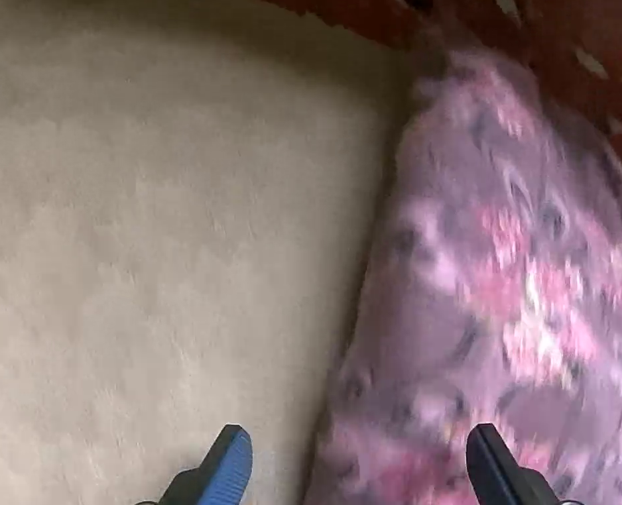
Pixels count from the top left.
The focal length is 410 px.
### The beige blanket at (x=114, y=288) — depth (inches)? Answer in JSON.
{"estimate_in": 5.4}

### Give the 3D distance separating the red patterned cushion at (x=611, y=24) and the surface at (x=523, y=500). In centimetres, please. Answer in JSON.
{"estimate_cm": 34.1}

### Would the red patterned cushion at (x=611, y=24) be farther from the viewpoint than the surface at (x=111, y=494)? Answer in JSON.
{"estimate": true}

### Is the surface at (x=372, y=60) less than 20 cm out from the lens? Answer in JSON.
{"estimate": false}

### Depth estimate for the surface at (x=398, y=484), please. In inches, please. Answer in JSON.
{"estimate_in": 4.2}

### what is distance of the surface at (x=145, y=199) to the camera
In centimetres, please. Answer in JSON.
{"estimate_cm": 15.4}

